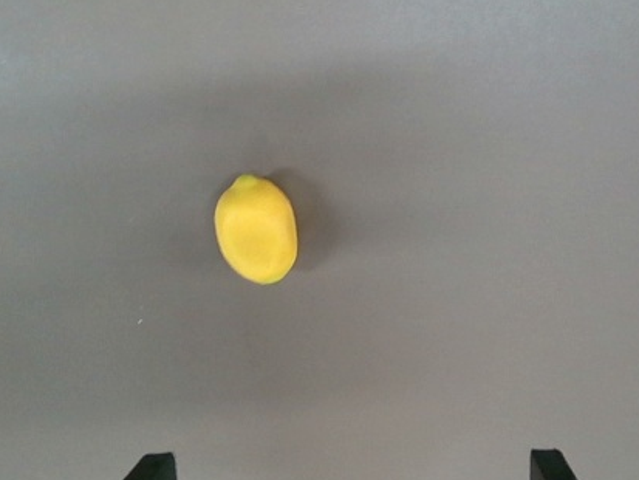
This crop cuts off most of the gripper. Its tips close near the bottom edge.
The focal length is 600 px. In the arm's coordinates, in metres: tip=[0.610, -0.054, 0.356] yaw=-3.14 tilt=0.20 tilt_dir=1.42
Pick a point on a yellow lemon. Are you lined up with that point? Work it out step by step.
Yellow lemon: pixel (254, 211)
Going straight down, the gripper lands at: (389, 182)
Offset right in the picture ~ -0.103 m
Offset up in the picture ~ -0.012 m
Picture right, in the arm's axes = (cos(yaw), sin(yaw)) = (cos(-3.14), sin(-3.14)) = (-1.000, -0.002)
Picture up, in the arm's axes = (-sin(yaw), cos(yaw)) = (0.002, -1.000)
Move = offset right * picture right + offset up * picture up = -0.103 * (-1.000, -0.002) + (-0.012) * (0.002, -1.000) = (0.103, 0.012) m
Target = tip + move = (0.610, -0.054) + (0.103, 0.012) = (0.713, -0.042) m
Length of the move = sqrt(0.103**2 + 0.012**2) = 0.104 m
Lined up (within 0.02 m)? 0.104 >= 0.02, so no
